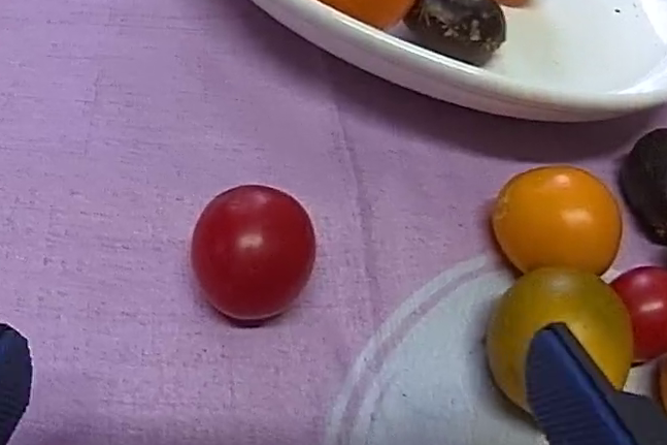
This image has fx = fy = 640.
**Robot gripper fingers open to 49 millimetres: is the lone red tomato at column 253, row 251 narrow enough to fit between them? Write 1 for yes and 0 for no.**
1

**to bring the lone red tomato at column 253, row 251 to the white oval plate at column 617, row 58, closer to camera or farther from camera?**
farther

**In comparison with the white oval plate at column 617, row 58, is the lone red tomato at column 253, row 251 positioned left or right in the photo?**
left

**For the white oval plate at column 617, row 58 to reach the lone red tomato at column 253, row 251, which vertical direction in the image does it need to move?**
down

